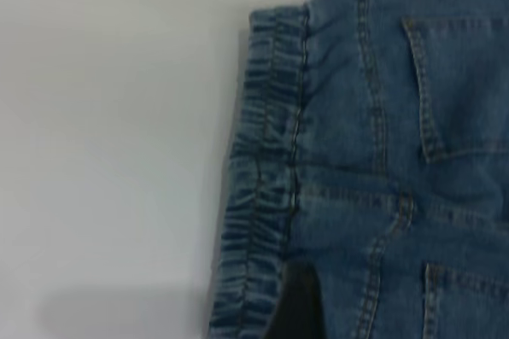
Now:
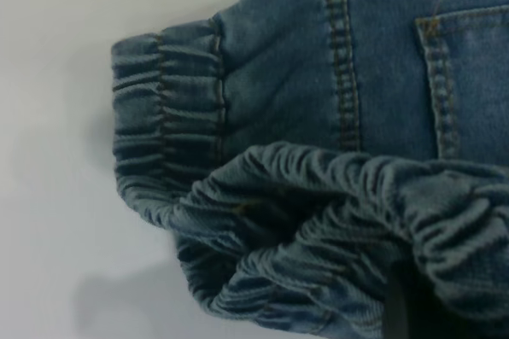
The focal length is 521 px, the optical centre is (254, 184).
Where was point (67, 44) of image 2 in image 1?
[211, 13]
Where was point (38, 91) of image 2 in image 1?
[196, 35]
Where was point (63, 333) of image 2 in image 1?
[208, 163]
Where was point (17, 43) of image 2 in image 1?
[185, 10]
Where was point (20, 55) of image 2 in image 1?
[186, 16]
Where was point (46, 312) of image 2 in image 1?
[199, 150]
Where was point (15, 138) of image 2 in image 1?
[183, 58]
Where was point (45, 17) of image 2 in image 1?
out of view
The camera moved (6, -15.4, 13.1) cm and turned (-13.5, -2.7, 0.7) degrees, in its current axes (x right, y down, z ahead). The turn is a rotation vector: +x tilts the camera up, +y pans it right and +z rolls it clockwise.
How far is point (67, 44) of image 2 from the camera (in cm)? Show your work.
Match in image 1: (211, 13)
Lens distortion: small
With the camera's turn undone = (211, 13) rotated by (13.5, 2.7, -0.7) degrees = (229, -136)
Shift in y = -136 - 44 = -180 px
Pixels from centre = -136 - 184 = -320 px
Depth = (focal length · move down - pixels from centre · move ahead) / shift = (521 · (-15.4) - (-320) · 13.1) / (-180) = (-8023.4 - (-4192)) / (-180) = -3831.4 / (-180) = 21.3 cm
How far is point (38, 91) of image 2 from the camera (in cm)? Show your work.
Match in image 1: (196, 35)
Lens distortion: small
With the camera's turn undone = (196, 35) rotated by (13.5, 2.7, -0.7) degrees = (213, -109)
Shift in y = -109 - 91 = -200 px
Pixels from centre = -109 - 184 = -293 px
Depth = (focal length · move down - pixels from centre · move ahead) / shift = (521 · (-15.4) - (-293) · 13.1) / (-200) = (-8023.4 - (-3838.3)) / (-200) = -4185.1 / (-200) = 20.9 cm
